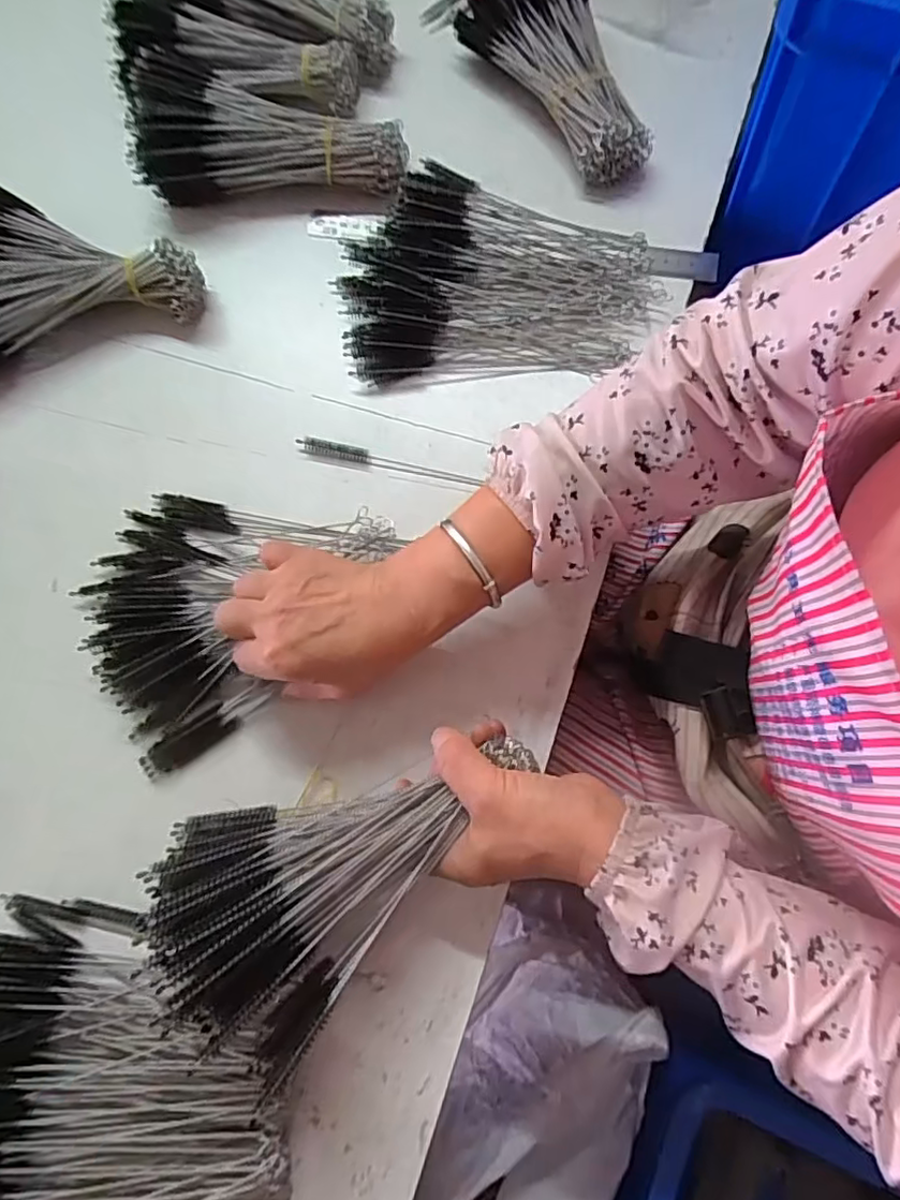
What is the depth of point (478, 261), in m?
0.473
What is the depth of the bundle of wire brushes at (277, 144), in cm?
50.6
